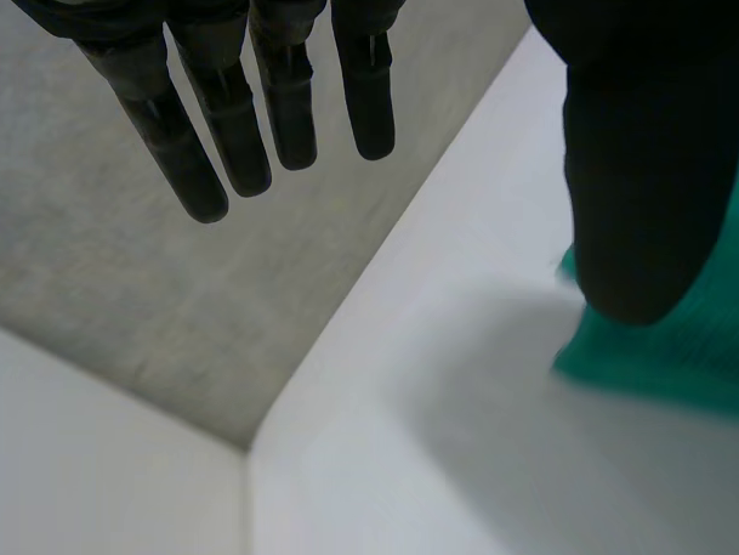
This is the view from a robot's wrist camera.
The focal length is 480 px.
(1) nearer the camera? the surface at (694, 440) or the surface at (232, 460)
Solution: I'd say the surface at (694, 440).
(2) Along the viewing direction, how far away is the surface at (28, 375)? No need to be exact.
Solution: 16 in.
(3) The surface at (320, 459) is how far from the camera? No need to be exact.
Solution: 14 in.
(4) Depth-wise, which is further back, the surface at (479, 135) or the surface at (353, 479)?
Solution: the surface at (479, 135)
